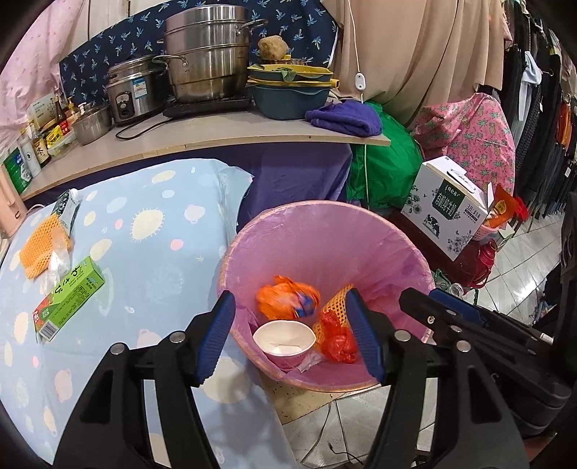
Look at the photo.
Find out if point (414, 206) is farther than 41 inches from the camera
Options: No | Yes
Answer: No
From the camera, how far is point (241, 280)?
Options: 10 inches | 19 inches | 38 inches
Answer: 10 inches
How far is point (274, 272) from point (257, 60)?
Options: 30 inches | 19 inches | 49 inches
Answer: 30 inches
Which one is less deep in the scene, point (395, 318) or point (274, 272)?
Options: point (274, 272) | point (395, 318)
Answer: point (395, 318)
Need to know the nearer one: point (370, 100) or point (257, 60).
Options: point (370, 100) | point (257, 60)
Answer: point (257, 60)
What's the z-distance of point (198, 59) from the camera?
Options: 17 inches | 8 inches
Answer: 17 inches
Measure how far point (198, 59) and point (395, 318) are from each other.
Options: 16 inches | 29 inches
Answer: 29 inches
